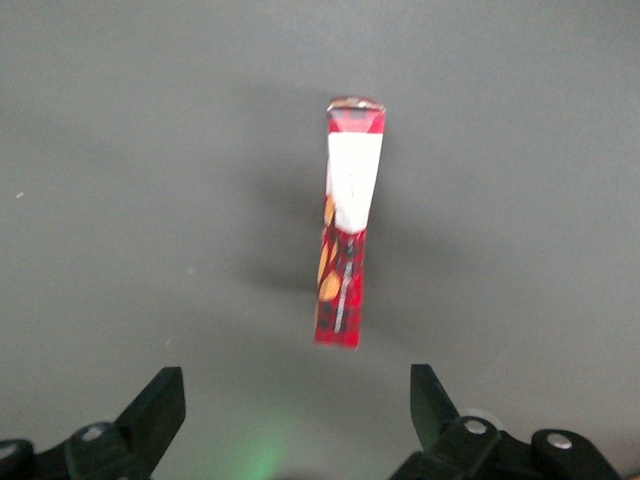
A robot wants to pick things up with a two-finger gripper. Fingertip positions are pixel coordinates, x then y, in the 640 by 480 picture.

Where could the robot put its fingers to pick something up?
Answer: [[311, 227], [376, 232]]

